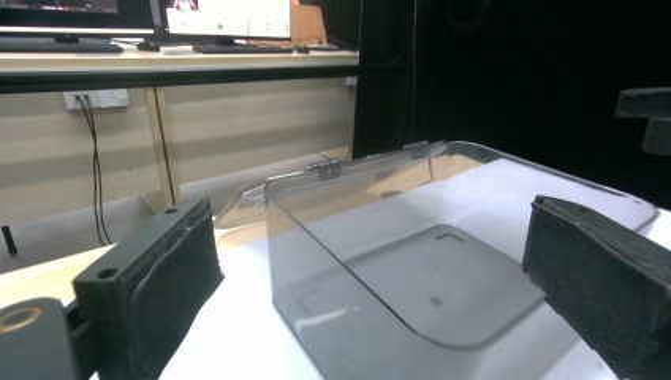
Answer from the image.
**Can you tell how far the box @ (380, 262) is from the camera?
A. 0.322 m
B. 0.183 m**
A. 0.322 m

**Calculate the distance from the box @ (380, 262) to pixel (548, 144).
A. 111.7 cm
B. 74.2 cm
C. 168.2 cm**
A. 111.7 cm

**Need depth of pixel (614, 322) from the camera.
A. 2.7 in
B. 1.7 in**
A. 2.7 in

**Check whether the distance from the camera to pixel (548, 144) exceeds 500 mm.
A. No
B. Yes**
B. Yes

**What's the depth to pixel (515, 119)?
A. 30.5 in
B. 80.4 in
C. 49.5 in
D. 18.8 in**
C. 49.5 in

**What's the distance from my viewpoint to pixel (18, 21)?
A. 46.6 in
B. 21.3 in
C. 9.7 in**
A. 46.6 in

